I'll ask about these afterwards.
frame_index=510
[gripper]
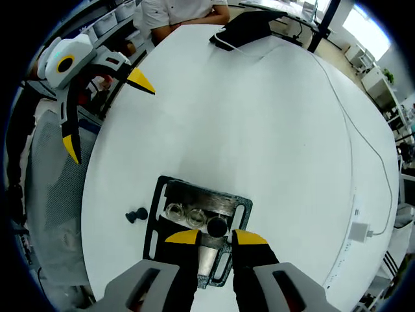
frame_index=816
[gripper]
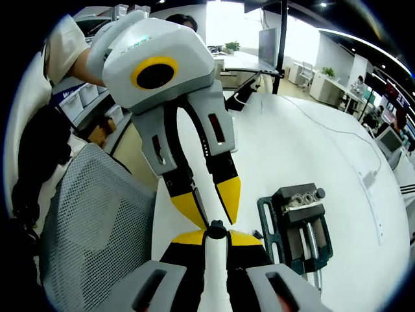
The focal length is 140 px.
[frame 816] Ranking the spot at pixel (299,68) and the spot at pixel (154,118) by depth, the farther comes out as the spot at pixel (299,68).
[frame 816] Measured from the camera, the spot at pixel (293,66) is 3024 mm away.
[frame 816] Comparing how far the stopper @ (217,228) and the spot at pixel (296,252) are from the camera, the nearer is the stopper @ (217,228).
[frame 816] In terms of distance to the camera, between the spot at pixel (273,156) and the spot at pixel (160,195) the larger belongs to the spot at pixel (273,156).
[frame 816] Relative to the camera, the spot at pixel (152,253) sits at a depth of 172 mm.
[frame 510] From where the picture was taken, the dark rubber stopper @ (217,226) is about 118 mm away.
